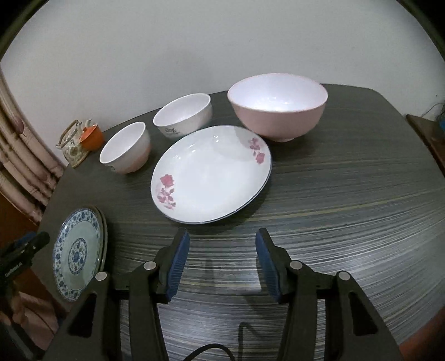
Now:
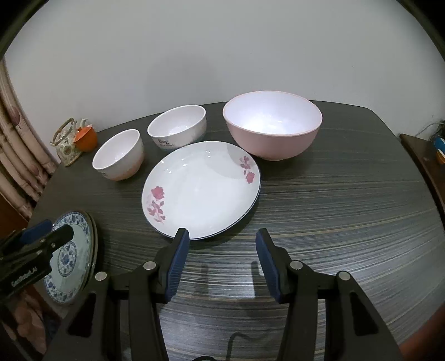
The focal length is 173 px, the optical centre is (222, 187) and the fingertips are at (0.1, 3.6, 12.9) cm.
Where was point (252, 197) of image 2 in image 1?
[263, 178]
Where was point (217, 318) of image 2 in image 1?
[227, 306]
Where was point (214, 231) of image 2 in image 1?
[225, 213]
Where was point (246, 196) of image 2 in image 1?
[257, 177]
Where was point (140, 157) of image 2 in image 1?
[148, 147]
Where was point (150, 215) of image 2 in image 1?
[160, 202]
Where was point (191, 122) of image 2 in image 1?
[197, 109]
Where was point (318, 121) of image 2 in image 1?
[323, 97]
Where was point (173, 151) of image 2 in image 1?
[180, 139]
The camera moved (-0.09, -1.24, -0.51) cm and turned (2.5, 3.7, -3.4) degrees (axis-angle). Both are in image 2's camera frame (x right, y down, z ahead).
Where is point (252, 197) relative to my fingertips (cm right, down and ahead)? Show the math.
In image 1: (263, 178)
Lens distortion: too large to triangulate
Depth by eye ≈ 19.7 cm
Right of the camera = (x − centre x) × depth / focal length = (252 − 222) × 19.7 / 173 = 3.4 cm
Down from the camera = (y − centre y) × depth / focal length = (197 − 187) × 19.7 / 173 = 1.1 cm
From the fingertips = (right, down, depth) − fingertips = (3.4, 1.1, 19.7) − (0.1, 3.6, 12.9) = (3.3, -2.5, 6.8) cm
Would the fingertips close on that exact spot? no
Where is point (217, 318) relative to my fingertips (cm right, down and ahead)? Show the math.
In image 1: (227, 306)
Lens distortion: too large to triangulate
Depth by eye ≈ 13.8 cm
Right of the camera ≈ -0.5 cm
Down from the camera ≈ 13.3 cm
From the fingertips = (right, down, depth) − fingertips = (-0.5, 13.3, 13.8) − (0.1, 3.6, 12.9) = (-0.6, 9.7, 0.9) cm
Would the fingertips close on that exact spot? no
